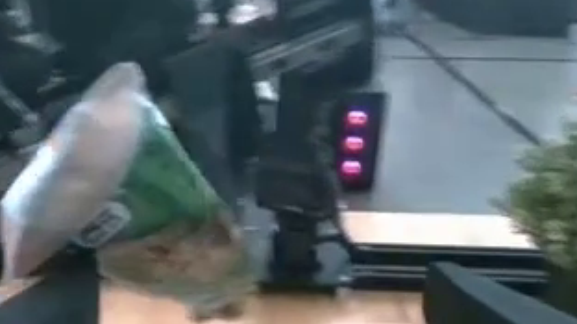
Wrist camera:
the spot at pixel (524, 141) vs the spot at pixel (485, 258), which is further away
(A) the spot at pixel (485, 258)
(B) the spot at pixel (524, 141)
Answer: (B) the spot at pixel (524, 141)
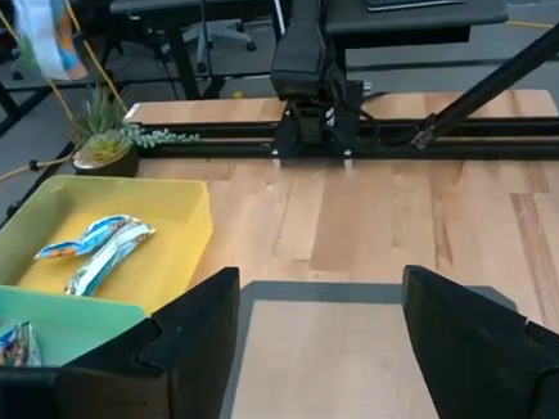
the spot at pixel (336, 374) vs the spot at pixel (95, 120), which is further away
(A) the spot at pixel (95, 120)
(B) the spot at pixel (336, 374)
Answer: (A) the spot at pixel (95, 120)
